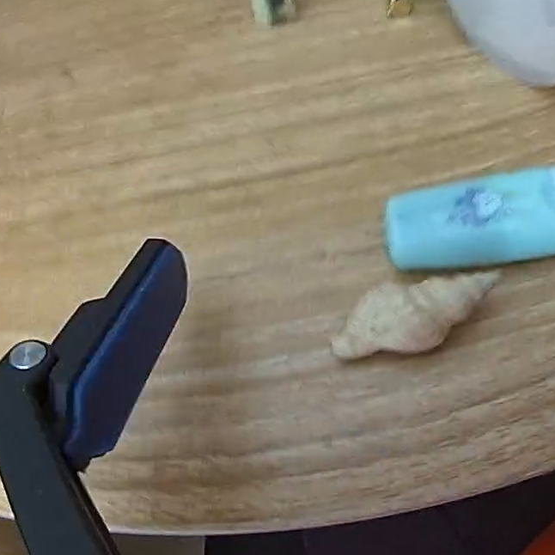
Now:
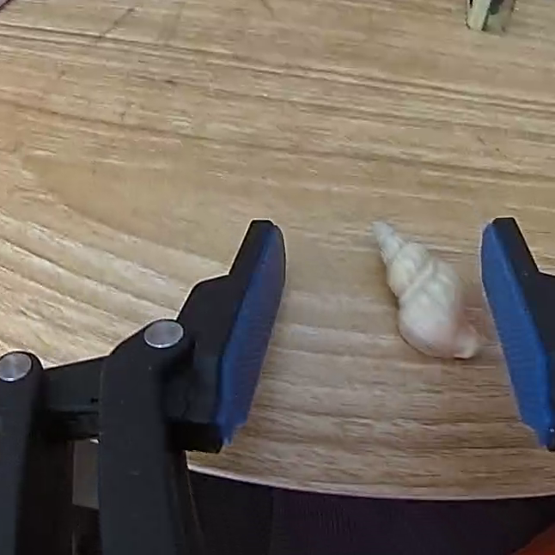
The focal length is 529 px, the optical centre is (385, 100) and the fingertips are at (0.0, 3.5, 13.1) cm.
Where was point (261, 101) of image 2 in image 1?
[66, 173]
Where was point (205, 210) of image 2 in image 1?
[29, 290]
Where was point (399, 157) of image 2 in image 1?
[184, 188]
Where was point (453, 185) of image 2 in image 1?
[241, 200]
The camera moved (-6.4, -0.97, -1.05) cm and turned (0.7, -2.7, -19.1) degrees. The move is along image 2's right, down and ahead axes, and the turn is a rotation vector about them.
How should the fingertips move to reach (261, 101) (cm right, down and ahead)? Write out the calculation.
In image 1: (66, 173)
Lens distortion: too large to triangulate
Estimated depth: about 17.3 cm
Right of the camera = (x - centre x) * depth / focal length = (261 - 385) * 17.3 / 529 = -4.1 cm
Down from the camera = (y - centre y) * depth / focal length = (101 - 100) * 17.3 / 529 = 0.0 cm
From the fingertips = (right, down, depth) - fingertips = (-4.1, 0.0, 17.3) - (0.0, 3.5, 13.1) = (-4.1, -3.5, 4.2) cm
Between the fingers? no
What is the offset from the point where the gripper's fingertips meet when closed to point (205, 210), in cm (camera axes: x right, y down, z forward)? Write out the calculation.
In image 1: (29, 290)
Lens distortion: too large to triangulate
Estimated depth: about 14.1 cm
Right of the camera: about -5.1 cm
Down from the camera: about 3.1 cm
From the fingertips = (right, down, depth) - fingertips = (-5.1, 3.1, 14.1) - (0.0, 3.5, 13.1) = (-5.1, -0.4, 1.0) cm
Between the fingers? no
